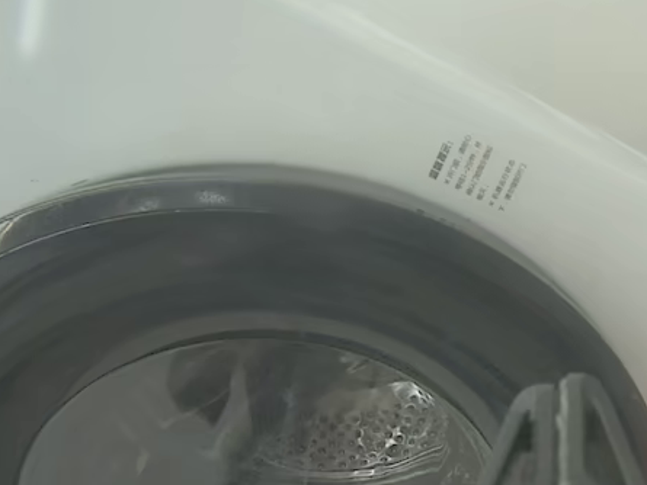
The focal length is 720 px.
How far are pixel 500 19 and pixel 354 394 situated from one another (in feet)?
2.06

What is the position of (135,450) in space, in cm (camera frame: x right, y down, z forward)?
(-10.7, 12.5, 46.6)

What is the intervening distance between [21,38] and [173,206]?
10.6cm

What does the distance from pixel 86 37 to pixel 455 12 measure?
0.64m

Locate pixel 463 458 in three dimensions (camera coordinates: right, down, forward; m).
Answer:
(0.089, 0.144, 0.472)

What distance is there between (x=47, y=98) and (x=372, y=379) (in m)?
0.22

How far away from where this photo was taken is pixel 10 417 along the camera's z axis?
42.7cm

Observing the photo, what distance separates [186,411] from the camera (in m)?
0.46

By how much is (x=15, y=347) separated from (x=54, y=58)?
138 millimetres

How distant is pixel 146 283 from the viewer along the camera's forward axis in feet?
1.25

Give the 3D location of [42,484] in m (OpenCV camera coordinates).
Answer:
(-0.154, 0.139, 0.457)

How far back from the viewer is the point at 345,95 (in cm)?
37.1

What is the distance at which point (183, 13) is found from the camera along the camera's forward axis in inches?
14.61

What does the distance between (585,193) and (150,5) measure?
8.70 inches

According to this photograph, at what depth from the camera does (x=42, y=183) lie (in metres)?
0.40

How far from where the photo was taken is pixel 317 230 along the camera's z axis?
1.145 feet

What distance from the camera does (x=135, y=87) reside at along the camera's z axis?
38.3 cm

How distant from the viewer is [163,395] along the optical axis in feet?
1.49
